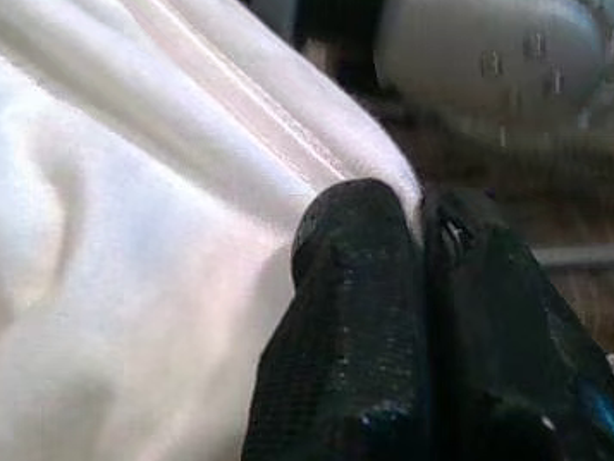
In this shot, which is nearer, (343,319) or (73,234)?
(343,319)

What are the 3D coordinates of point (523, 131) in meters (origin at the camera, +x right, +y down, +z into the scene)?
(0.061, -0.028, 0.193)

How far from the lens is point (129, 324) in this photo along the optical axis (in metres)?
0.11

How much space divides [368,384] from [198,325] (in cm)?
4.8

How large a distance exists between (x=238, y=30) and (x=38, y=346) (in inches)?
2.66

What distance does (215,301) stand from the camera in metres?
0.11

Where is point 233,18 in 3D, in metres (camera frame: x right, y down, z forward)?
(-0.015, -0.042, 0.137)

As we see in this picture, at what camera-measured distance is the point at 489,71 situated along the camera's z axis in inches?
7.00

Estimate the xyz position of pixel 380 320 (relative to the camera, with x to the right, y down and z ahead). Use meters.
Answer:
(0.007, 0.008, 0.067)

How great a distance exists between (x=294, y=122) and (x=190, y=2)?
0.04 meters

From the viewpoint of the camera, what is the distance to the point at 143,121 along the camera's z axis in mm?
121

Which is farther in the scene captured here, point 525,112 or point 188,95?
point 525,112

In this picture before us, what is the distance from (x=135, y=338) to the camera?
105 millimetres

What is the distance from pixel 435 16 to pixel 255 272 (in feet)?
0.33

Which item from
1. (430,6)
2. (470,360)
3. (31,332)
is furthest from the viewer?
(430,6)

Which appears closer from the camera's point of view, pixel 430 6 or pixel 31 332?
pixel 31 332

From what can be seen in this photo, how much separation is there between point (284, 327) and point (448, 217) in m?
0.02

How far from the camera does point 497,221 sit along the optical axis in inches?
3.23

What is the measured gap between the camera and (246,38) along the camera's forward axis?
13.3 cm

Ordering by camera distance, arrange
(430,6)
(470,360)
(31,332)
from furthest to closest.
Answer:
(430,6)
(31,332)
(470,360)

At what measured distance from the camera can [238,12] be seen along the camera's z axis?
13.9cm

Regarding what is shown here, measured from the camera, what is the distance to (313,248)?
78mm
